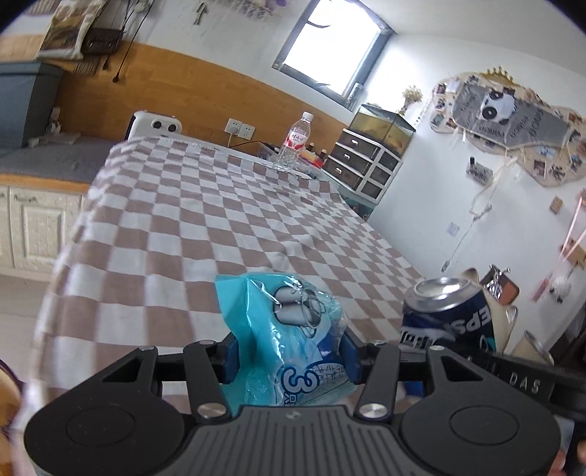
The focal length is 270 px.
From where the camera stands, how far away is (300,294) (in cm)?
14.0

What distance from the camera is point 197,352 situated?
94mm

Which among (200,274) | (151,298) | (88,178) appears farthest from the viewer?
(88,178)

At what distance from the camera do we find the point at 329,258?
448 mm

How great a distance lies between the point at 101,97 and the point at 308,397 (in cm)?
156.9

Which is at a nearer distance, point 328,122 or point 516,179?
point 516,179

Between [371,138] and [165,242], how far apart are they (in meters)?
1.301

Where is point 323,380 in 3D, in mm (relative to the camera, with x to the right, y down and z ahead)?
(15, 53, 120)

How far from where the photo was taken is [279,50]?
3.918ft

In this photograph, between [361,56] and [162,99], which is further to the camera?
[361,56]

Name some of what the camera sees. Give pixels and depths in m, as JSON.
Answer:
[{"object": "crumpled light-blue plastic wrapper", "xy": [289, 330], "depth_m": 0.126}, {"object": "can", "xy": [447, 315], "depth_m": 0.171}, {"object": "checked tablecloth", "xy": [205, 220], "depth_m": 0.363}]

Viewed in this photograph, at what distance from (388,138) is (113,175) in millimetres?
1266

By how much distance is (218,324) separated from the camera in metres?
0.219

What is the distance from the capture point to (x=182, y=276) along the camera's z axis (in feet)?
0.808

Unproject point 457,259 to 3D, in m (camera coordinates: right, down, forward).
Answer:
(0.732, -0.034, 1.055)

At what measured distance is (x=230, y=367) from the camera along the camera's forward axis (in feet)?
0.351

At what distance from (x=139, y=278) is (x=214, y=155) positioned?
0.524m

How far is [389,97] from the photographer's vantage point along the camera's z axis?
4.552 feet
